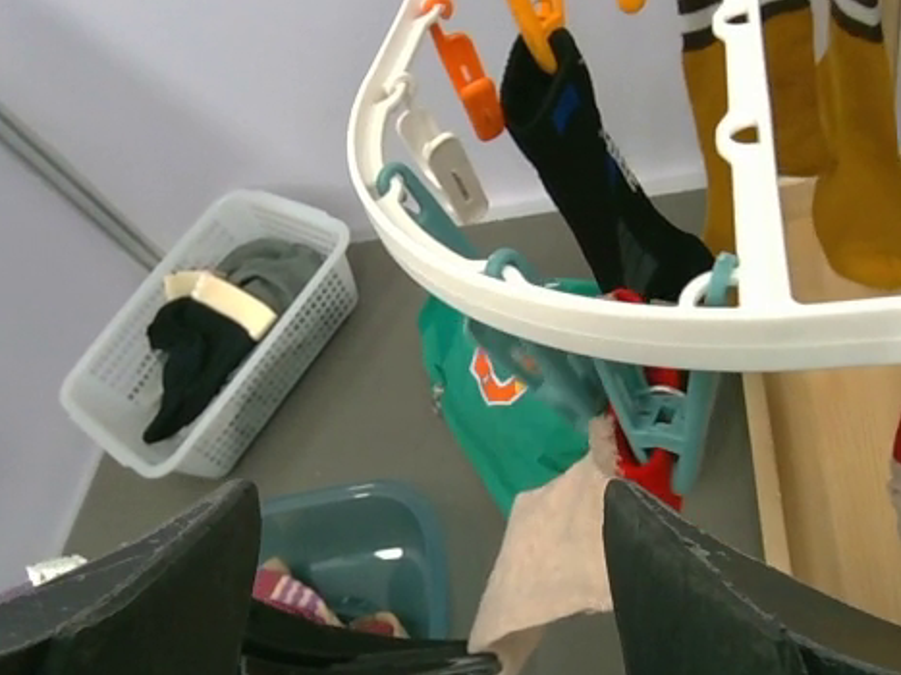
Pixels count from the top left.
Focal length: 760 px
Relative to the jaws, the side-to-side position of the black sock located at (631, 245) is 12 centimeters to the right.
Along the gripper's pointing direction, the black sock located at (631, 245) lies ahead of the fingertips by 30 centimeters.
I need to move sideways to line up with the mustard sock located at (880, 236), and the move is 28 centimeters to the right.
